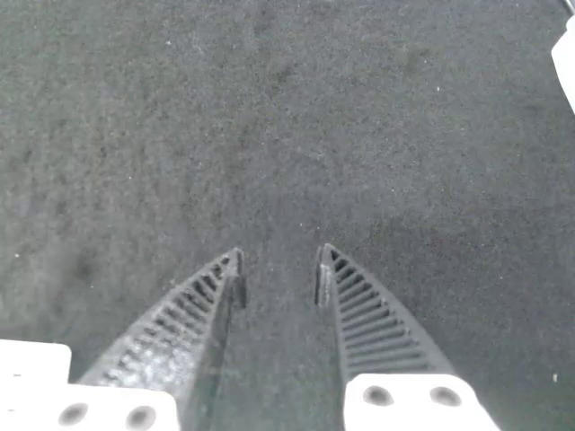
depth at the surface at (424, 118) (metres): 0.168
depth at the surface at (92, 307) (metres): 0.166
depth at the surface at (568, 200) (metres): 0.153
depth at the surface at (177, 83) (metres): 0.185
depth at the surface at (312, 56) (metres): 0.180
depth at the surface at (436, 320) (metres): 0.149
